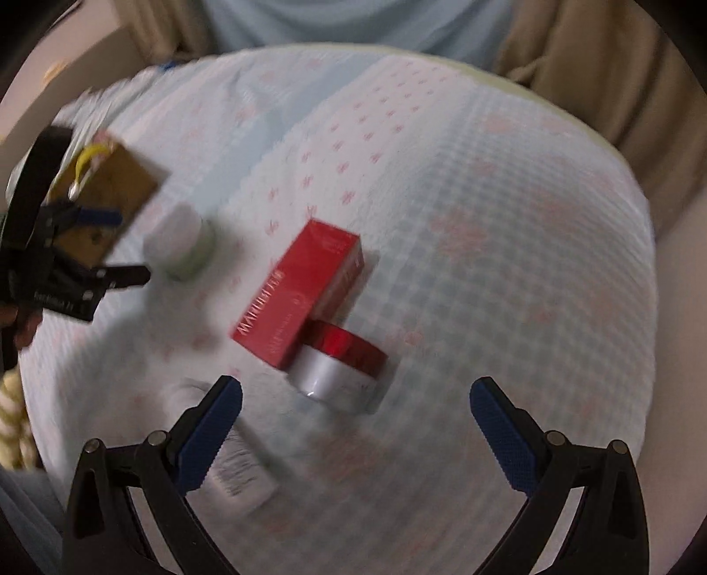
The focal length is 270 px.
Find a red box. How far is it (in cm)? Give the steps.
Position in the image: (317, 270)
Endpoints: (257, 356), (346, 231)
Span in pixels = √((346 - 257)² + (356 - 231)²) = 153 px
Actual span ≈ 10.3 cm
Depth = focal length · actual span / span in pixels = 270 · 10.3 / 153 = 18.2 cm
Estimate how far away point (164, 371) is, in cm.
20.0
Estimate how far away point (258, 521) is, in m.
0.150
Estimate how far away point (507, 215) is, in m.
0.228
